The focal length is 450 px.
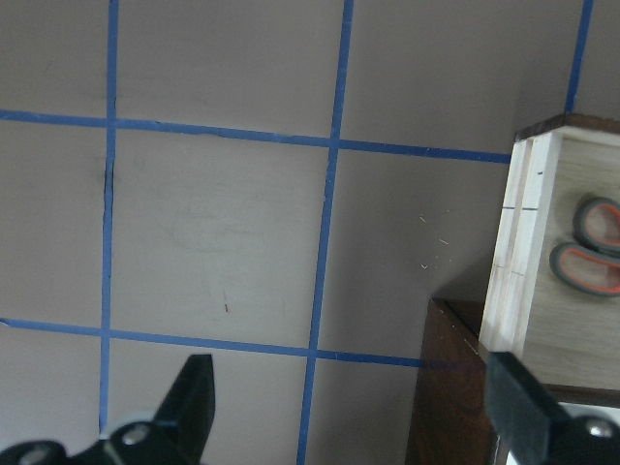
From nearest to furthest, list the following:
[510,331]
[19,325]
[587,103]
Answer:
[510,331], [587,103], [19,325]

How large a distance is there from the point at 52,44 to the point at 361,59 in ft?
1.092

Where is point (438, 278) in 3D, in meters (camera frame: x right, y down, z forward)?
(0.137, 0.052, 0.496)

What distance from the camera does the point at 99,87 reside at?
47.8cm

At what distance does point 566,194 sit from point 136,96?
1.414 feet

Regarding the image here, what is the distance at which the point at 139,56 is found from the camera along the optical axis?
47.8 cm

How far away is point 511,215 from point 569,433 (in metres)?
0.309

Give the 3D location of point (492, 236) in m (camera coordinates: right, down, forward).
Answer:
(0.195, 0.006, 0.490)

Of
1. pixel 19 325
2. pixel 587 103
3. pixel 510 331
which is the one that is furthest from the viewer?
pixel 19 325

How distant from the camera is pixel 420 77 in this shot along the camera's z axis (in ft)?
1.556

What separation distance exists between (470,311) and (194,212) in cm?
31.3

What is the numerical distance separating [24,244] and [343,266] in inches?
14.03

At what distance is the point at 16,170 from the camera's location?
491 millimetres

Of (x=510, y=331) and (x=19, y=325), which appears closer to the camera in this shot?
(x=510, y=331)

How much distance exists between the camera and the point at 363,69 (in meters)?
0.475

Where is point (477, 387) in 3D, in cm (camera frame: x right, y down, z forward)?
(13.0, 12.6, 35.9)

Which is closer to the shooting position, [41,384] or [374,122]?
[374,122]

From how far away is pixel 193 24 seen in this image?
0.476m

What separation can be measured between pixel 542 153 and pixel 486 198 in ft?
0.492

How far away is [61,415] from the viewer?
0.521m

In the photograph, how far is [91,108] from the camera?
1.579 ft

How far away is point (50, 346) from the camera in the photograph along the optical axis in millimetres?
512

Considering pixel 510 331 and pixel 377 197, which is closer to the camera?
pixel 510 331
